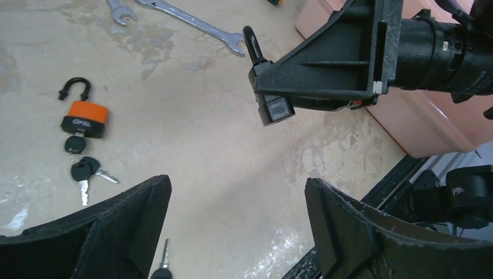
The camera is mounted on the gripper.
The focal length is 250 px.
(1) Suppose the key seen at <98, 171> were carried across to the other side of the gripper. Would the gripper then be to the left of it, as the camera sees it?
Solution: Yes.
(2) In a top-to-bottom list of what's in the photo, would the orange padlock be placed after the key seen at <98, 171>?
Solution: No.
